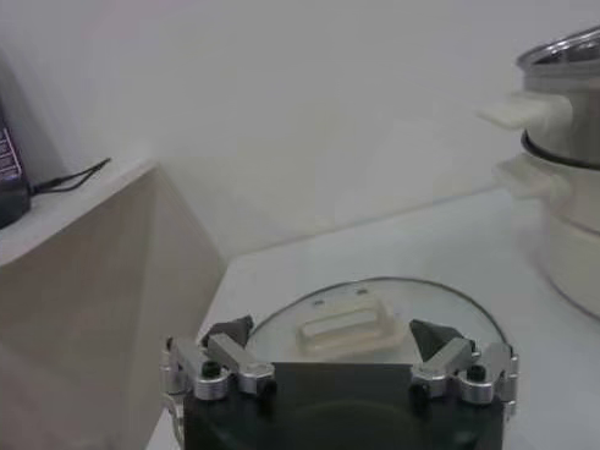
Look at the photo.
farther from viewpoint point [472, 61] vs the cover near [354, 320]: point [472, 61]
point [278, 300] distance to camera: 0.538 metres
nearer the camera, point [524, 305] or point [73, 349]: point [524, 305]
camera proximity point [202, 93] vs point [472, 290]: point [472, 290]
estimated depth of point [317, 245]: 0.654 metres
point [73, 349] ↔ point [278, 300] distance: 0.550 metres
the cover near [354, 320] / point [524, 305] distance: 0.169 metres
